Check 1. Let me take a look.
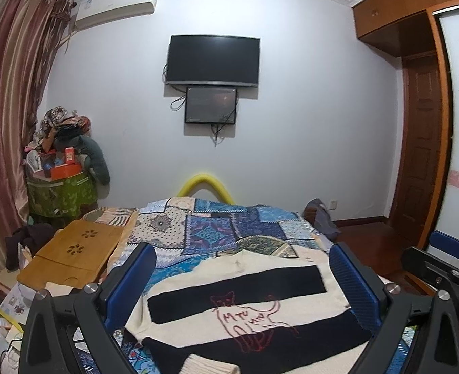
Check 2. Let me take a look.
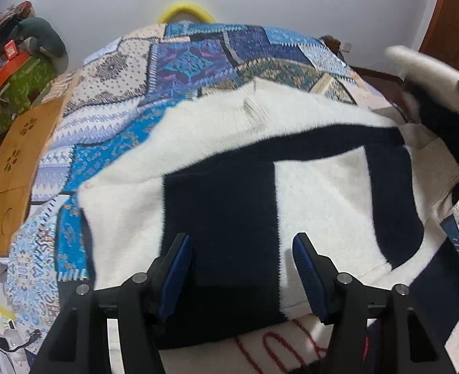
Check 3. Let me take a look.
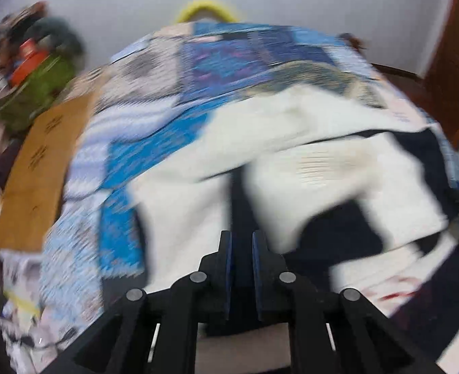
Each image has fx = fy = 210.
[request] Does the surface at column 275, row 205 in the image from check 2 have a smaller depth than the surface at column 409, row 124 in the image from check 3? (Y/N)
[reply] Y
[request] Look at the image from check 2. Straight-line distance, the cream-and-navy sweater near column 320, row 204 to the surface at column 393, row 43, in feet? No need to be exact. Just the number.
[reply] 7
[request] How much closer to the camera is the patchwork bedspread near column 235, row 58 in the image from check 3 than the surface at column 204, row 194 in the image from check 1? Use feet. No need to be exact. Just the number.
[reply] 4
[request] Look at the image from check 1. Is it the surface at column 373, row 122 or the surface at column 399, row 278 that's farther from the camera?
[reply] surface at column 373, row 122
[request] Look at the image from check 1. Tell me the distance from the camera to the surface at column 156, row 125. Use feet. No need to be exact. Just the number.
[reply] 5
